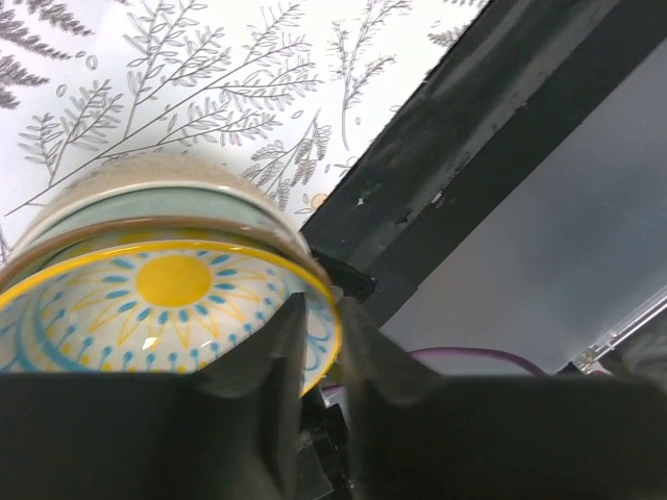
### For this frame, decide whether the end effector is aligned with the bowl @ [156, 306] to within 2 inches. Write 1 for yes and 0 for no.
0

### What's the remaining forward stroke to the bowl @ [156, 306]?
Close to 1.5 centimeters.

